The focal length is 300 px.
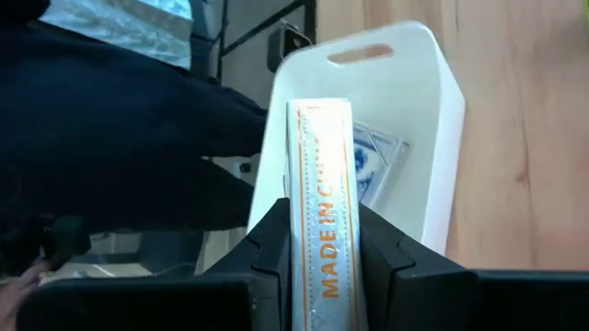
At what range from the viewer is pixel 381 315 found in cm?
6.7

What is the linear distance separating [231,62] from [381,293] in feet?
7.693

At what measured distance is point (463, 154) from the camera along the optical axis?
0.220 meters

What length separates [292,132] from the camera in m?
0.086

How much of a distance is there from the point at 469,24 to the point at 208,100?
69.4 cm

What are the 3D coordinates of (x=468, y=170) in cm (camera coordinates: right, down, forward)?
(12.8, 0.5, 21.6)

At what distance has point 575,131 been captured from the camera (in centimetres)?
17.8

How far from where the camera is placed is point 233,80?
215.4 cm

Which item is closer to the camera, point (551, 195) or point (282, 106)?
point (551, 195)

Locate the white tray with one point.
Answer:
(433, 138)

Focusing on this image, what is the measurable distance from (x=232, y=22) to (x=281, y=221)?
8.366 ft

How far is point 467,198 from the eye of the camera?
214 mm

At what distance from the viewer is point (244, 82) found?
2.046m

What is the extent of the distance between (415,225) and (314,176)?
17.1cm

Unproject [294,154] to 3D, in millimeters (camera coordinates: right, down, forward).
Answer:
(0, -3, 85)

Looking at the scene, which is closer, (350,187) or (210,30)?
(350,187)

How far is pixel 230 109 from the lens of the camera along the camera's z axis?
0.867m

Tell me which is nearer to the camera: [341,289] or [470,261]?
[341,289]
